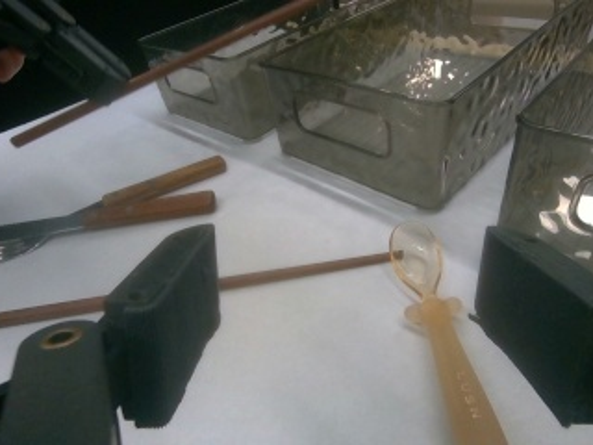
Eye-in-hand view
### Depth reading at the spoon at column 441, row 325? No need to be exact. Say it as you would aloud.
Nineteen centimetres

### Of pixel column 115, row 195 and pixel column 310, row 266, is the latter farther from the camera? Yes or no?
No

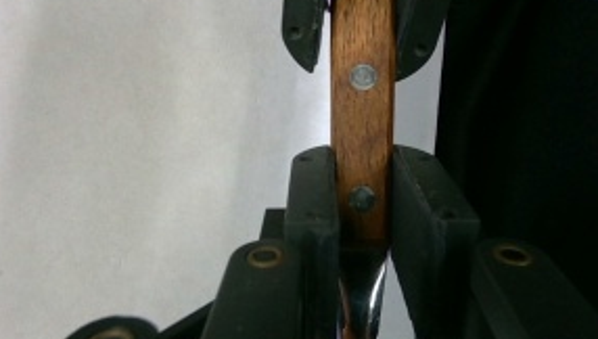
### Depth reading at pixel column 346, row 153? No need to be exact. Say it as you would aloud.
Nine centimetres

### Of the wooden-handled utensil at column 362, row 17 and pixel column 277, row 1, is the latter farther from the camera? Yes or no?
Yes

